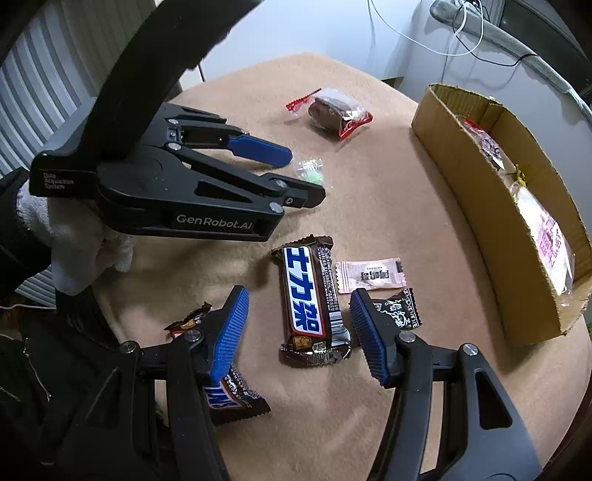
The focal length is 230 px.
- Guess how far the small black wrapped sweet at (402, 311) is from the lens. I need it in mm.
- 130 millimeters
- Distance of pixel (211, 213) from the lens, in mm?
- 83 millimeters
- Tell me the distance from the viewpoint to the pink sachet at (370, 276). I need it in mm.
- 146 millimeters
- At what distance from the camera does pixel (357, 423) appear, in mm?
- 103 millimeters
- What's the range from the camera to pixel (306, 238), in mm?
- 155 millimeters
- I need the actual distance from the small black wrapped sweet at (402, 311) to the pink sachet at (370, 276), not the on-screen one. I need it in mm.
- 32 millimeters
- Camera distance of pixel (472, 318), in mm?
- 129 millimeters
